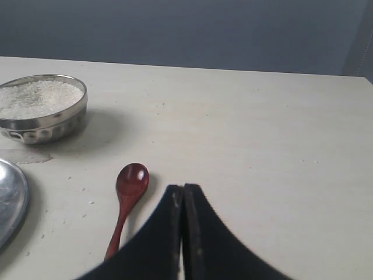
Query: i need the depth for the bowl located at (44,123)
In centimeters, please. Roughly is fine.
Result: roughly 37 centimeters
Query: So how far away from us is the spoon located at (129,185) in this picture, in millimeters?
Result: roughly 345 millimeters
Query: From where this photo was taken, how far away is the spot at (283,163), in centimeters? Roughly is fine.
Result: roughly 41 centimeters
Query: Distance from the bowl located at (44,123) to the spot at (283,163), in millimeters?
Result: roughly 326 millimeters
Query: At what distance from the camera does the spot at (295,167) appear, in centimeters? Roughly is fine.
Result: roughly 40 centimeters
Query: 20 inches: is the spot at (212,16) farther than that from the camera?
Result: yes
